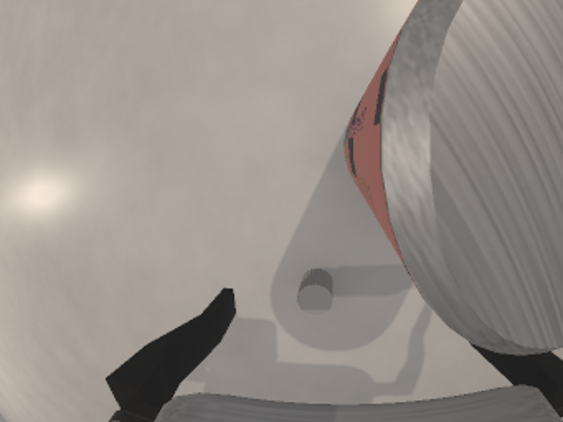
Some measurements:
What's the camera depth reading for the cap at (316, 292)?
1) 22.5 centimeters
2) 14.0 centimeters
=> 2)
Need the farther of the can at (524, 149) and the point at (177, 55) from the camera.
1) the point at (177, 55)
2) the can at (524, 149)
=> 1)
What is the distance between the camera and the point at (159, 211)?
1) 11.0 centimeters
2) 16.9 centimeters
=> 2)
